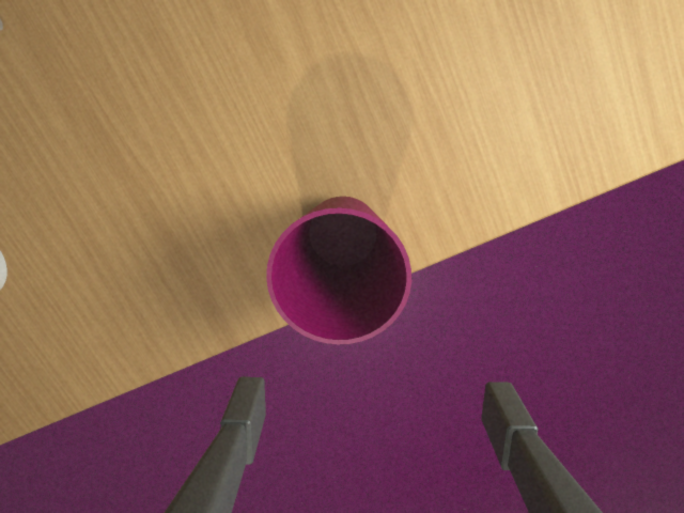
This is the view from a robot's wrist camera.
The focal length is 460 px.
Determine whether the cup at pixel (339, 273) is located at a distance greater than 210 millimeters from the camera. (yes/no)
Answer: yes
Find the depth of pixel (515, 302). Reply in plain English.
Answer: The range from the camera to pixel (515, 302) is 1216 millimeters.
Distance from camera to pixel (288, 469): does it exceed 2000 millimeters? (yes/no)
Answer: no
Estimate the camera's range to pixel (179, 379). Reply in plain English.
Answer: The depth at pixel (179, 379) is 1314 millimeters.
